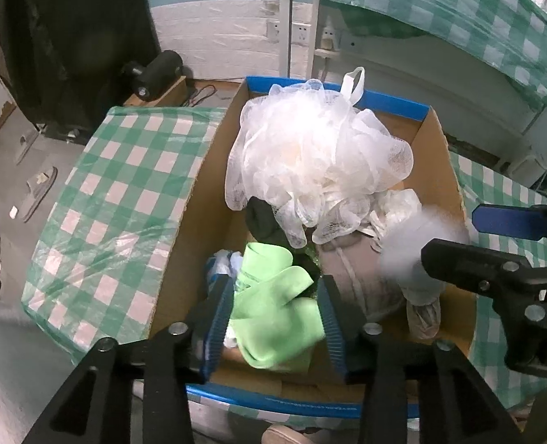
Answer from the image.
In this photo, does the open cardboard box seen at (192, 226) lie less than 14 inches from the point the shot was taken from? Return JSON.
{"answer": true}
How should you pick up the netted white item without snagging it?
Pinch a gathered fold and lift slowly.
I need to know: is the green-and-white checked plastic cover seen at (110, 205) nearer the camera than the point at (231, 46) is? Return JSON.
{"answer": true}
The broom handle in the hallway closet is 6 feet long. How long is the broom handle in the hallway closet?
The broom handle is 6 feet long.
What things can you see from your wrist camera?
I can see a blue-rimmed box holding white mesh, pale green fabric and other soft items, a checked cloth, and black gripper parts.
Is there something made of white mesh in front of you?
Yes, there is a bunched-up white mesh item.
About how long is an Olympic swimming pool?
An Olympic swimming pool is about 50 metres long.
